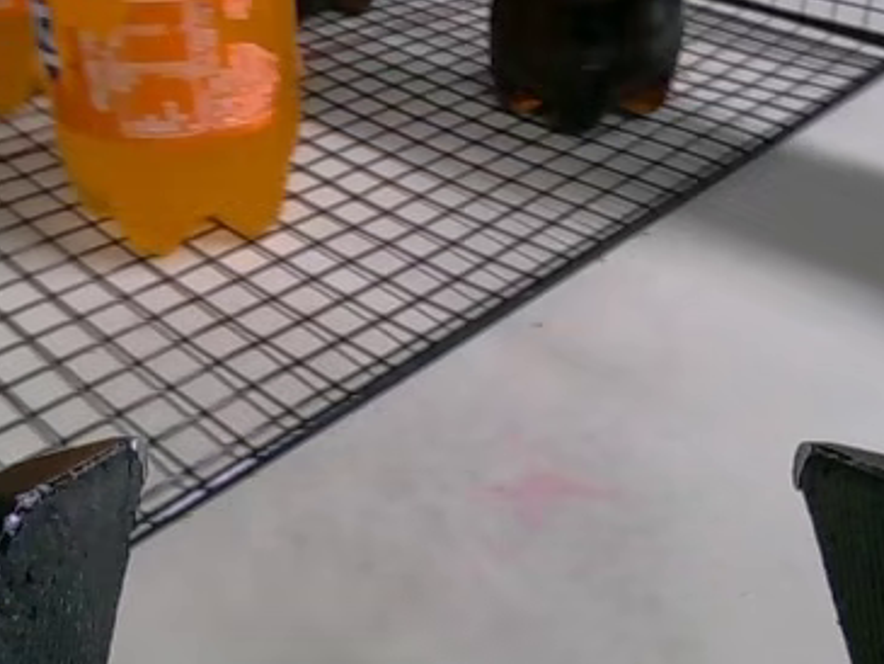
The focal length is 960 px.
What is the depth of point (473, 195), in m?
0.268
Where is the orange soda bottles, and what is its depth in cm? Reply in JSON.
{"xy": [148, 20], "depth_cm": 20.2}
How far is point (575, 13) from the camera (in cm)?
27.5
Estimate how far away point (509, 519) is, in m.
0.175
